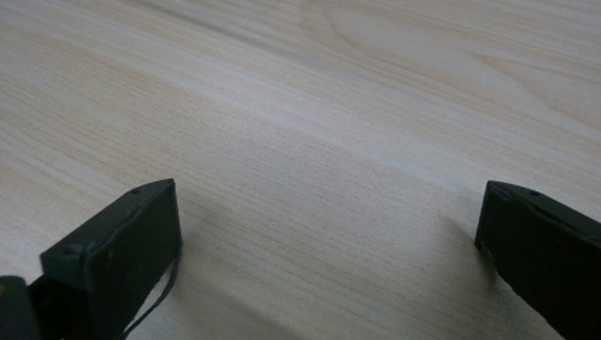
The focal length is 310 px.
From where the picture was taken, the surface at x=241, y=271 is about 3.7 inches away.
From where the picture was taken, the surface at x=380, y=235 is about 3.9 inches away.
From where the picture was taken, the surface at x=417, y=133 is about 4.6 inches away.
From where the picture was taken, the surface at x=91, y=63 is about 5.2 inches away.
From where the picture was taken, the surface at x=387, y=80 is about 5.1 inches away.
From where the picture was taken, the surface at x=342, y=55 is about 5.3 inches away.
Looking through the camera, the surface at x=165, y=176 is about 4.3 inches away.
